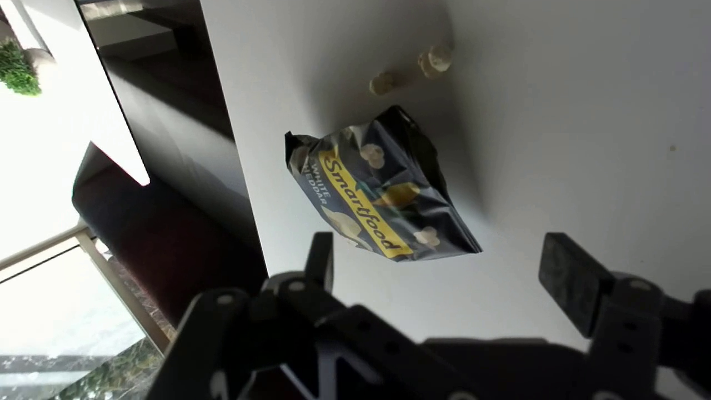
Prompt: Let me know how far beyond the spot at pixel 692,295 the crumpled glossy black snack bag seen at 382,191 sits along the viewing direction.
Response: Something like 2.8 inches.

Prompt: Does the spot at pixel 528,166 appear deeper in the image than the spot at pixel 119,38? Write 1 for yes and 0 for no.
Response: 0

Prompt: Distance of the crumpled glossy black snack bag seen at 382,191 relative to the spot at pixel 692,295?
Response: 7.1 inches or so.

